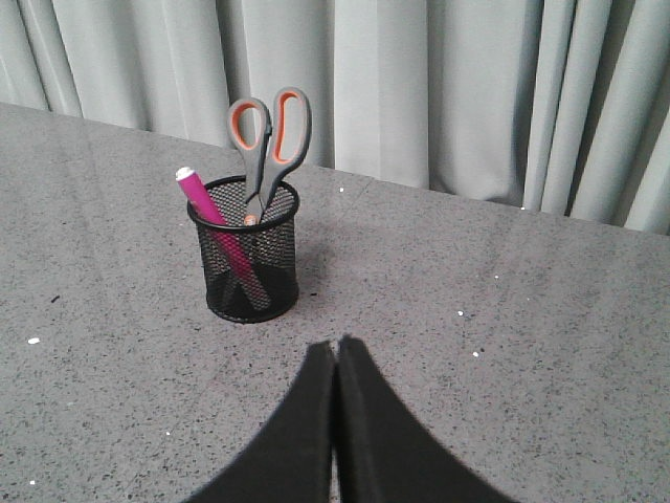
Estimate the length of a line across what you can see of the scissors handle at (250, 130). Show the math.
True size ≈ 6.7 cm
Opposite edges: (242, 98), (262, 179)
Size in the image = sqrt((262 - 242)^2 + (179 - 98)^2) = 83 px
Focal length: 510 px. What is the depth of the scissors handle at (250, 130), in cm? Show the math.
Depth = focal length * true size / size in the image = 510 * 6.7 / 83 = 41.2 cm
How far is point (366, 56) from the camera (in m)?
0.591
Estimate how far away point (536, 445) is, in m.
0.341
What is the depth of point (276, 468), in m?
0.067
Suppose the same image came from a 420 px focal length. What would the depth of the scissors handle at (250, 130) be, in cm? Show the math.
Depth = focal length * true size / size in the image = 420 * 6.7 / 83 = 33.9 cm
